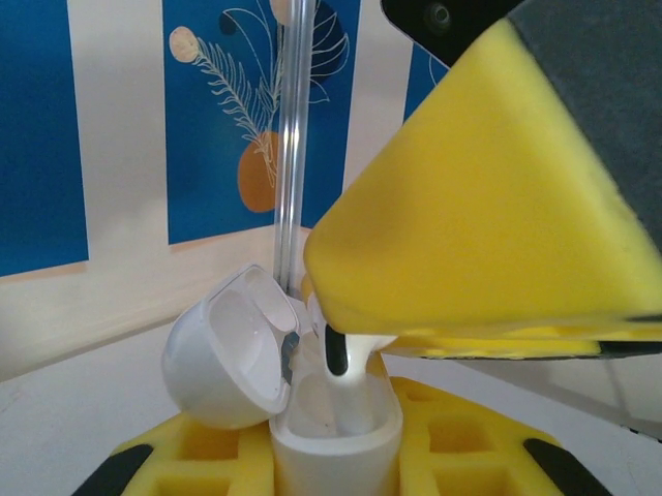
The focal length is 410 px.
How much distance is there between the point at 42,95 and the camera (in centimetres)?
48.1

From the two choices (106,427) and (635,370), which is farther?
(635,370)

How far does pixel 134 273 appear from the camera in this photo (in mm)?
629

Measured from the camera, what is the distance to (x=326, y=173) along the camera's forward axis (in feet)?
2.669

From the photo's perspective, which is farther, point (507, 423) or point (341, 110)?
point (341, 110)

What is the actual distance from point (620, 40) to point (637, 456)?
0.594 m

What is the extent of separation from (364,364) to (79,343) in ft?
2.117

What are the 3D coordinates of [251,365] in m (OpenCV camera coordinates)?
(-0.012, 0.018, 0.063)

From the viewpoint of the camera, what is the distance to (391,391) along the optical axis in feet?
0.220

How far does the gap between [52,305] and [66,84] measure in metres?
0.287

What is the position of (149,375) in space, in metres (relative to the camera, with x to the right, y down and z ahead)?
(-0.239, 0.168, 0.530)

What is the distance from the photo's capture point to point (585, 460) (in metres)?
0.452

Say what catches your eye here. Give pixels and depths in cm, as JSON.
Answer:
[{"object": "white charging case", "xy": [333, 439], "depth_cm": 5.7}]

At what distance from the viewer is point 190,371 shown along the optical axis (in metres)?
0.055

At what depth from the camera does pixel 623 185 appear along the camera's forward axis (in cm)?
3.7

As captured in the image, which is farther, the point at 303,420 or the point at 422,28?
the point at 422,28

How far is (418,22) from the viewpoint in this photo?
0.393ft

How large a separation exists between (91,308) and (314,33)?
0.619 meters
